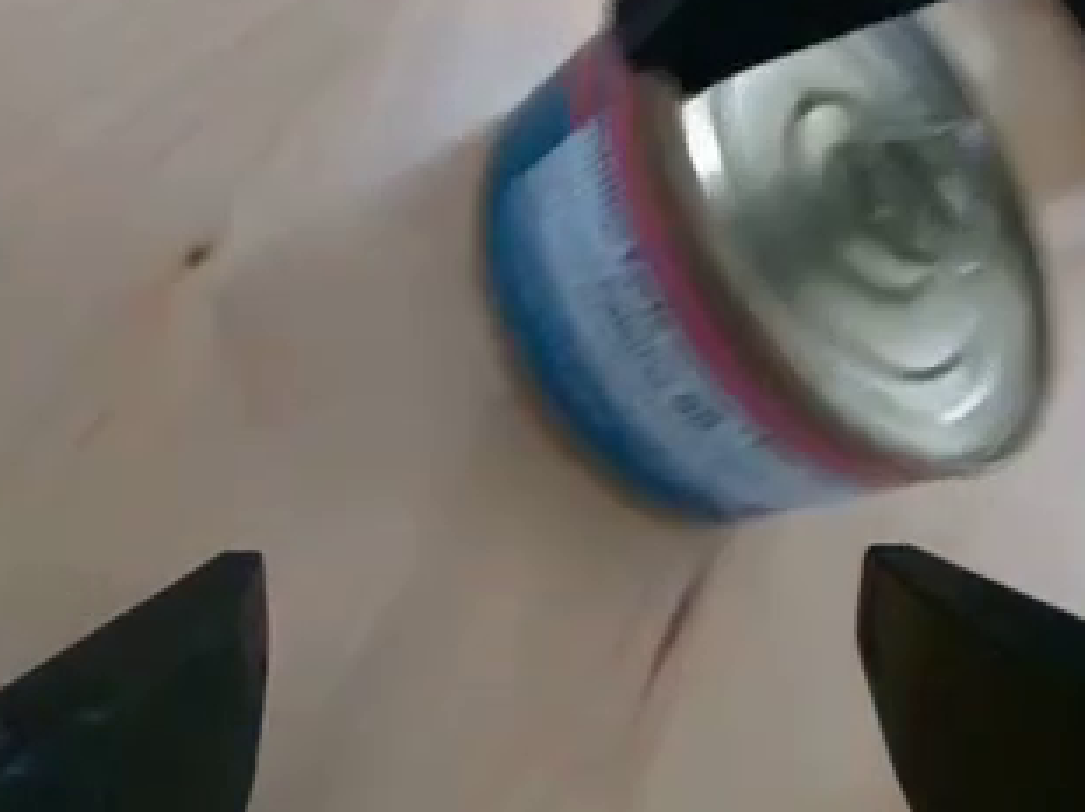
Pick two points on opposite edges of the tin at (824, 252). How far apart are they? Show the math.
True size ≈ 8.1 cm
Opposite edges: (493, 307), (1025, 219)
Size in pixels = √((1025 − 493)² + (307 − 219)²) = 539 px
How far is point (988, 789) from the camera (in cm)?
8.4
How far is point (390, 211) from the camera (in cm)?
16.0
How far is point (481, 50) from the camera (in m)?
0.181
